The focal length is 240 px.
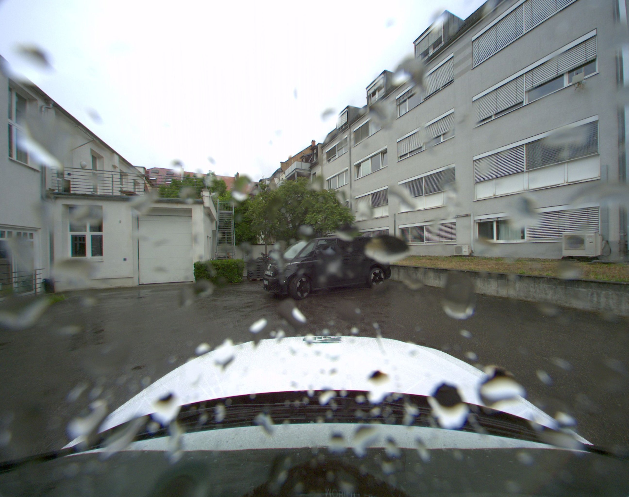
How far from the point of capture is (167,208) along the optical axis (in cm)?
1140

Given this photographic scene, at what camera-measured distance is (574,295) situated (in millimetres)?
5203

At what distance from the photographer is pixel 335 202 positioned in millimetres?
21539

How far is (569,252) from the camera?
29.0 ft

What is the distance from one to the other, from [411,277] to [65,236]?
1454 centimetres

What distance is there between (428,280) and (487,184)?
23.3 feet

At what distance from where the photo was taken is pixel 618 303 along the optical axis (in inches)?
183

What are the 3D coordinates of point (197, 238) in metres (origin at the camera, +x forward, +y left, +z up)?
(11.67, 6.03, 0.43)

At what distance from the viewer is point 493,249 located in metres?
11.5

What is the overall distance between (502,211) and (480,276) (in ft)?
20.6

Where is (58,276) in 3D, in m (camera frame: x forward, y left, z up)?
(9.78, 10.81, -1.21)

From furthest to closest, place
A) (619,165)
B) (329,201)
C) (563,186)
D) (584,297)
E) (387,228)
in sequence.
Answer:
(329,201) → (387,228) → (563,186) → (619,165) → (584,297)

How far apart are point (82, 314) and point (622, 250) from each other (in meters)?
20.6

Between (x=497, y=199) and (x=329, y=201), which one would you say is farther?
(x=329, y=201)

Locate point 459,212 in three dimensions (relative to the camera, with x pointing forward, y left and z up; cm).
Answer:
(1296, -775, 186)

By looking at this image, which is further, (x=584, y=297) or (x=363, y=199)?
(x=363, y=199)

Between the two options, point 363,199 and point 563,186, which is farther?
point 363,199

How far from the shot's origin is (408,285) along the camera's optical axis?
8.77 metres

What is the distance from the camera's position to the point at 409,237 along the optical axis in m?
16.2

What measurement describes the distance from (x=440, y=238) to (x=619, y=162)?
23.5ft

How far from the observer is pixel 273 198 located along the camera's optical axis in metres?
18.6

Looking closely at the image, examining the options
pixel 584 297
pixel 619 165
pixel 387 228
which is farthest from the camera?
pixel 387 228

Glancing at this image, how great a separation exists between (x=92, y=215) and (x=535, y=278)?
1654cm
